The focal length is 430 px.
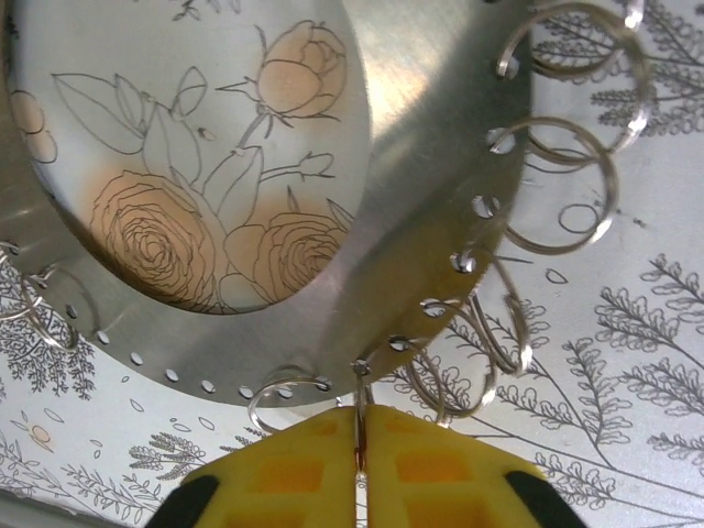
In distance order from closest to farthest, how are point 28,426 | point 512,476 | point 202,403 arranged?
point 512,476 < point 202,403 < point 28,426

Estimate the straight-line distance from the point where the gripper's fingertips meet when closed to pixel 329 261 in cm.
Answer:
3.7

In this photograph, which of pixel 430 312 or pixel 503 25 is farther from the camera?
pixel 430 312

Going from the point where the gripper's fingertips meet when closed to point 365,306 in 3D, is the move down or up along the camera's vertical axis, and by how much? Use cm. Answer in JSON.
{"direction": "up", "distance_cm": 2.6}

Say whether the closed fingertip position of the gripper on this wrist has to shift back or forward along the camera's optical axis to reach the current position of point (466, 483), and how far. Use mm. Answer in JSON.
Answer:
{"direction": "back", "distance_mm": 31}

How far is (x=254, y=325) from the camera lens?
10.4 centimetres

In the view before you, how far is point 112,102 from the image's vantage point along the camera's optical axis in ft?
0.311

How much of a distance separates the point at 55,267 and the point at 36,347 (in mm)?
37

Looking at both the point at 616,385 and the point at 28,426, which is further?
the point at 28,426

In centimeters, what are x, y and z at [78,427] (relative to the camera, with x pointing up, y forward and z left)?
(-5.6, 14.4, 9.4)

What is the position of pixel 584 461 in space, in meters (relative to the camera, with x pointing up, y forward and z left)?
(-0.044, 0.094, -0.051)

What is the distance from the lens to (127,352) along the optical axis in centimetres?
12.0

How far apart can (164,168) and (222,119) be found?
0.020m

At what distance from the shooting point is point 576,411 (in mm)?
90

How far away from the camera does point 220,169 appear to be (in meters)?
0.093

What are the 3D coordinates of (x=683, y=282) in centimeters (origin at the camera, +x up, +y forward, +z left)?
(-0.3, 7.5, -5.8)

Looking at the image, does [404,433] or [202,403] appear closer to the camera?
[404,433]

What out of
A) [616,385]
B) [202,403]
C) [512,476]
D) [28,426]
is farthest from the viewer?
[28,426]

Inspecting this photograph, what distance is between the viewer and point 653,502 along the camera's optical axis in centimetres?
9.2

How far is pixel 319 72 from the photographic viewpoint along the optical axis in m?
0.080

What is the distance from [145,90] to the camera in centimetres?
9.1

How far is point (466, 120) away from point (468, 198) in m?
0.014

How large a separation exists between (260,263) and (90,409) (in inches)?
3.52

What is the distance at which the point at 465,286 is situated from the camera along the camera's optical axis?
86 mm

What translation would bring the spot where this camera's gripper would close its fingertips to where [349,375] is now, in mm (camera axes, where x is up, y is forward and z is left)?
(9, 8, 3)

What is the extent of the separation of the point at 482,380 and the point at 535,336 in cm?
1.5
